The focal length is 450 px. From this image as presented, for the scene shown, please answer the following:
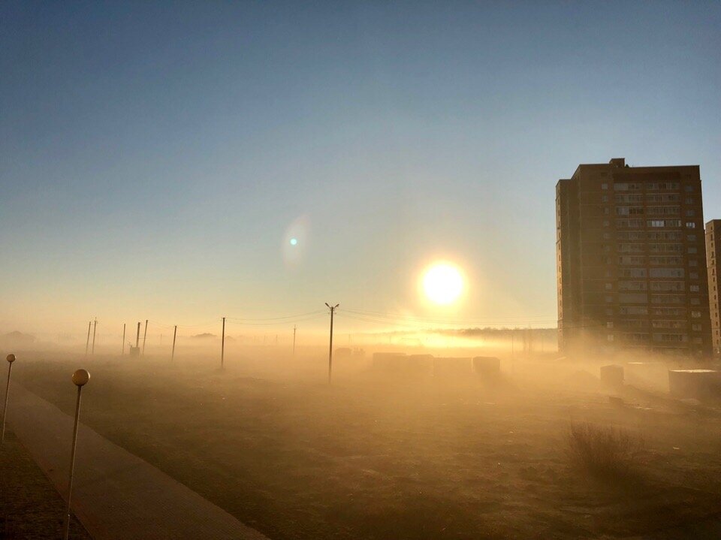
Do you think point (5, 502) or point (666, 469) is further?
point (666, 469)

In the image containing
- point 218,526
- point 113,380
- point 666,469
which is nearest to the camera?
point 218,526

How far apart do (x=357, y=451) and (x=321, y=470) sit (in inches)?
132

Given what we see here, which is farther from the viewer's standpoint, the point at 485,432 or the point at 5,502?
the point at 485,432

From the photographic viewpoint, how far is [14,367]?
6725 centimetres

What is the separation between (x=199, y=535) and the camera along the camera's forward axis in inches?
411

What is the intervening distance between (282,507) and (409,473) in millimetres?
5517

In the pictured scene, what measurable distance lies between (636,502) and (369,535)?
8.68m

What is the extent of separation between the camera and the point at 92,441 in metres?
19.4

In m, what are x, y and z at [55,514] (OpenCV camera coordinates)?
(-7.87, 6.29, 11.53)

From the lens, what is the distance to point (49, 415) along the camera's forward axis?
25.3 m

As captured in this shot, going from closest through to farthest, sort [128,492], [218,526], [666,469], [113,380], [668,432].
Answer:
[218,526]
[128,492]
[666,469]
[668,432]
[113,380]

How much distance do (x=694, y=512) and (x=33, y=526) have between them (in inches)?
700

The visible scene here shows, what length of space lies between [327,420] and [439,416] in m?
7.71

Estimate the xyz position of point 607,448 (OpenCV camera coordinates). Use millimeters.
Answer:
(9294, 6713, 16797)

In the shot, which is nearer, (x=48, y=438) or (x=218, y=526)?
(x=218, y=526)

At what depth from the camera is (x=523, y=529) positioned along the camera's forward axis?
38.4 feet

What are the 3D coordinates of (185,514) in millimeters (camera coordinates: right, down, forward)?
(-4546, 6347, 11594)

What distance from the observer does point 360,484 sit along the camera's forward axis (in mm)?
15062

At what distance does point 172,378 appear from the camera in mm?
52125

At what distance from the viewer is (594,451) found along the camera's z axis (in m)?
17.0

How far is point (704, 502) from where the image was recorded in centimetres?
1383

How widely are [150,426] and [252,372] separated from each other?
4258cm
